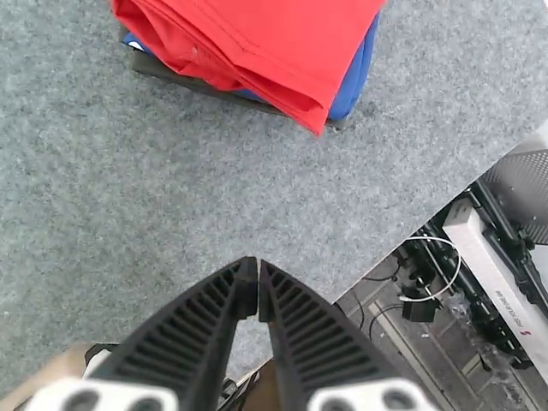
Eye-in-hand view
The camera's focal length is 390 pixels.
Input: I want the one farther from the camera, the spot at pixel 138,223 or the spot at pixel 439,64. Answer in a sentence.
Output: Between the spot at pixel 138,223 and the spot at pixel 439,64, the more distant from the lens is the spot at pixel 439,64.
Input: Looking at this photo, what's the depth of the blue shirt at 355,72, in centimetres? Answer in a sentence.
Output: The camera is separated from the blue shirt at 355,72 by 23.7 cm.
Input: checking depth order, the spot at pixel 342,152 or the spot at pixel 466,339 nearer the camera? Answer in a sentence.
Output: Between the spot at pixel 342,152 and the spot at pixel 466,339, the lens is nearest to the spot at pixel 342,152.
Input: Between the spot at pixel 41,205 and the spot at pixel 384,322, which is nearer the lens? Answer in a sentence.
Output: Weighing the spot at pixel 384,322 against the spot at pixel 41,205 for camera distance, the nearer is the spot at pixel 41,205.
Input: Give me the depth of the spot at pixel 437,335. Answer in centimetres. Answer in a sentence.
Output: The estimated depth of the spot at pixel 437,335 from the camera is 121.5 cm.
